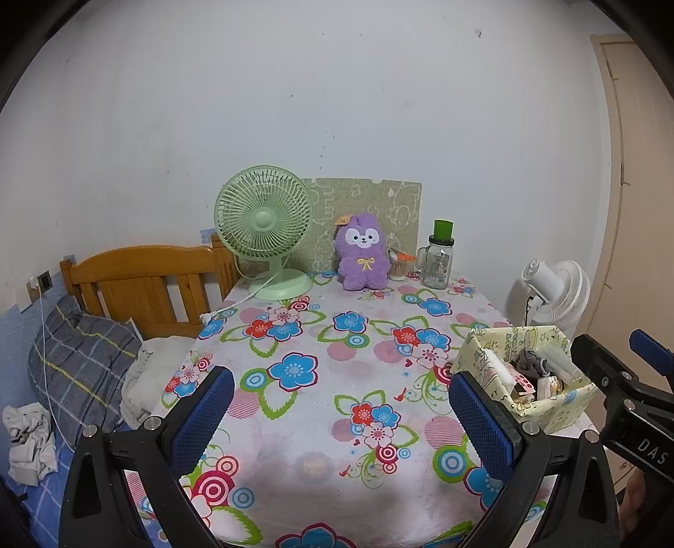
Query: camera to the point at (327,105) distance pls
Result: 0.587m.
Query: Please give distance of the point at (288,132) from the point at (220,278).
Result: 0.482m.
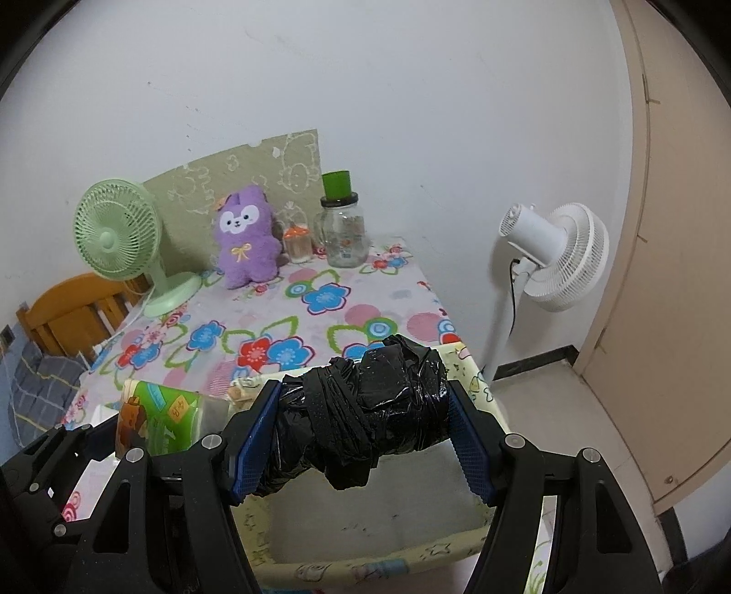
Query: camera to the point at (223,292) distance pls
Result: 0.541m.
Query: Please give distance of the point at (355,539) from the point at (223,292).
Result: 0.519m.
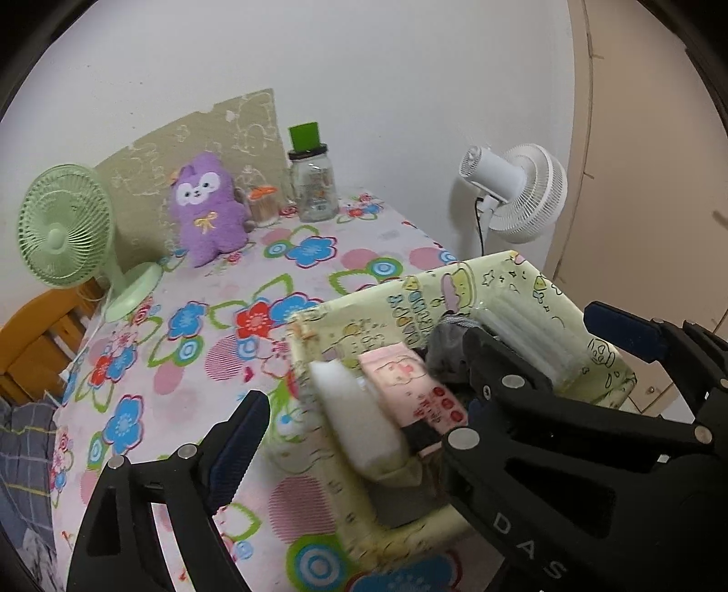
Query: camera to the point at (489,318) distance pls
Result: 0.215m.
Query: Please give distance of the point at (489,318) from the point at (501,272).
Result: 0.042m.
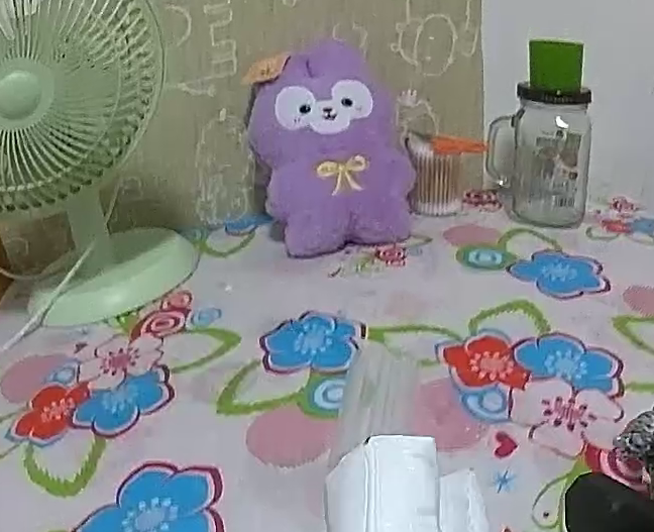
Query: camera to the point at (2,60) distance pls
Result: 0.386m.
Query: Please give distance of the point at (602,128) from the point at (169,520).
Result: 0.665m.
